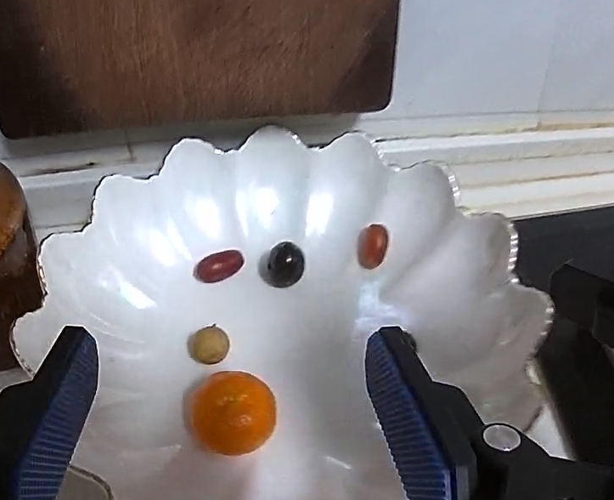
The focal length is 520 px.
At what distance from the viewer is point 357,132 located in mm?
394

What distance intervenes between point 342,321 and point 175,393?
113mm

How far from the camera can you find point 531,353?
0.822 ft

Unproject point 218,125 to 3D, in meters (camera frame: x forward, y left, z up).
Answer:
(0.362, 0.062, 0.089)

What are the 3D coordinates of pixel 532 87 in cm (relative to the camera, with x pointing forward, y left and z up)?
(39.0, -19.1, 12.8)

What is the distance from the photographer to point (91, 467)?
20.6 centimetres

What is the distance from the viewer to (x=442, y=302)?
326 mm

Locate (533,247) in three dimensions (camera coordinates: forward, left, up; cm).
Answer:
(38.0, -17.7, -0.1)

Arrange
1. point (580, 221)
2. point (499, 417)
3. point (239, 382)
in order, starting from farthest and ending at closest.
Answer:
point (580, 221), point (239, 382), point (499, 417)

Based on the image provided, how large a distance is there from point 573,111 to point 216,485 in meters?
0.408

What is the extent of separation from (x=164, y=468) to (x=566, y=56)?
0.411 metres

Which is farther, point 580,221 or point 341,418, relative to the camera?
point 580,221

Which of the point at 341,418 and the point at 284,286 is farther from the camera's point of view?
the point at 284,286

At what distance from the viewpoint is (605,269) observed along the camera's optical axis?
0.451 feet

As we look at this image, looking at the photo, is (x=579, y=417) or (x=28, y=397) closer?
(x=28, y=397)

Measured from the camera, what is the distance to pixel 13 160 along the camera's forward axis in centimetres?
35.8

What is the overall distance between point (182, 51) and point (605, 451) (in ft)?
1.169

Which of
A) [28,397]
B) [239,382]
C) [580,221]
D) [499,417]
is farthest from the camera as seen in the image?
[580,221]

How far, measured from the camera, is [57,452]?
0.081 meters

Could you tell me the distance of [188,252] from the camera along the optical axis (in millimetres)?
350

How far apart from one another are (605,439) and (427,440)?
26.7 centimetres

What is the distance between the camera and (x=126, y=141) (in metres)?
0.367

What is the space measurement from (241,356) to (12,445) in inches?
9.61
